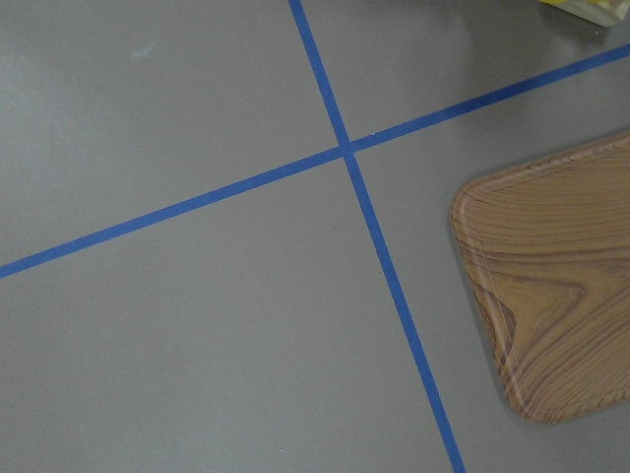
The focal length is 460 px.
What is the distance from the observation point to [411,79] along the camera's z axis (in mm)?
399

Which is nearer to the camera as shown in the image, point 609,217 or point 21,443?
point 609,217

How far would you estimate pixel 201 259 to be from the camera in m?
0.403

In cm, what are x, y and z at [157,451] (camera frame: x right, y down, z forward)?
(-14.0, 19.0, 40.6)

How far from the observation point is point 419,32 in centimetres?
39.8

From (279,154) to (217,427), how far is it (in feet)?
0.811

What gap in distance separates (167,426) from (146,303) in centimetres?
11.1

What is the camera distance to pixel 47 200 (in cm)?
40.6

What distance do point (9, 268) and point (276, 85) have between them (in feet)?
0.947

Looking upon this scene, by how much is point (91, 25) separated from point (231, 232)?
0.222 meters

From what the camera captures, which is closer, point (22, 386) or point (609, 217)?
point (609, 217)

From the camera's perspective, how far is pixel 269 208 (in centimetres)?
40.2

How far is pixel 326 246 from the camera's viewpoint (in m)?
0.401

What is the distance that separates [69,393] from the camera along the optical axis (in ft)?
1.334

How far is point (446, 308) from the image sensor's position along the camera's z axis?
399 mm

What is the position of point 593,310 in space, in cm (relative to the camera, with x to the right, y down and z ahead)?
(23.3, 6.1, 38.2)

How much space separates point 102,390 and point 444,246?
32.8cm

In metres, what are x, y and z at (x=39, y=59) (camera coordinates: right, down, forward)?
(-0.245, -0.159, 0.405)

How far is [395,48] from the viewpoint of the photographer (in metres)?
0.399

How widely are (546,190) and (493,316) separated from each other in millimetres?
115
